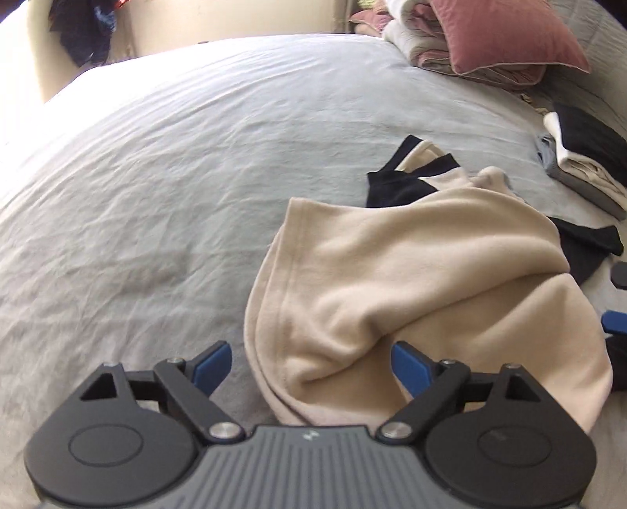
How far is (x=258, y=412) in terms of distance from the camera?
5.69 inches

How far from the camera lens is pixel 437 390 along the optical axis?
77mm

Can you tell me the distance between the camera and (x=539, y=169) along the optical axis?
0.332 meters

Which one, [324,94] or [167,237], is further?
[324,94]

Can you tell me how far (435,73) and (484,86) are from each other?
15.9cm

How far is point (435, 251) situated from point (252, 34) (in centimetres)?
233.4

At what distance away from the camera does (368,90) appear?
45.8cm

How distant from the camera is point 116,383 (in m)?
0.072

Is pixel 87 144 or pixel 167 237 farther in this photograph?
pixel 87 144

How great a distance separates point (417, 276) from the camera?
152mm

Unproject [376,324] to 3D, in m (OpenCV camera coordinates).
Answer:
(0.033, 0.024, 0.142)

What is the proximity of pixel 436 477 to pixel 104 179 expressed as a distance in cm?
41.1

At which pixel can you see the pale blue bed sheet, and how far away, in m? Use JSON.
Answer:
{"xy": [176, 176], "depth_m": 0.283}

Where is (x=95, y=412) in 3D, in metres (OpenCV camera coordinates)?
(-0.056, 0.036, 0.055)

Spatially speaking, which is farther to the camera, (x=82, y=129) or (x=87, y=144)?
(x=82, y=129)

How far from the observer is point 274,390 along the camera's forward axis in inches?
5.35

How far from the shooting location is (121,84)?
2.023 feet
